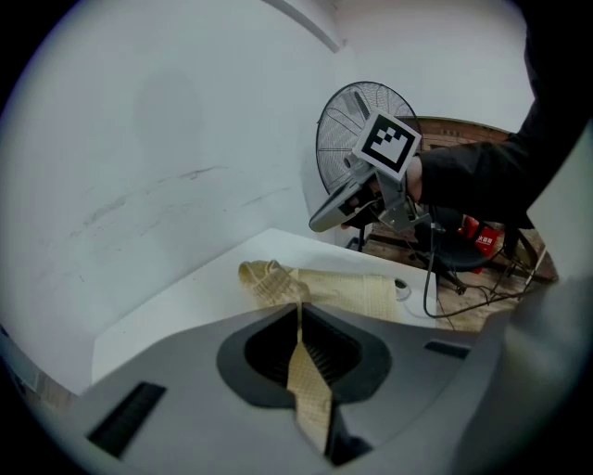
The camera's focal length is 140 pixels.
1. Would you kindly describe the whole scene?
A gripper in the foreground holds part of a yellow fabric item, the rest of which lies on a white surface beside a pale wall. A person in a dark sleeve holds another device with a black-and-white square marker on it. Behind them are a fan with a round wire guard, some wooden furniture, cables and a red item near the wooden floor.
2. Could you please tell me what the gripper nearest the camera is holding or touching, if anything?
A piece of yellow fabric
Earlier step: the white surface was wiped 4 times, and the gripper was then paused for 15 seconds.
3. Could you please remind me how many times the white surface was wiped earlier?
4 times
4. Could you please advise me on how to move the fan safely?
Switch it off and unplug it first, then lift it by its stand or frame, keeping fingers out of the wire guard.
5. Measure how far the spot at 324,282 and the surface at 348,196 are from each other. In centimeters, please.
20.3cm
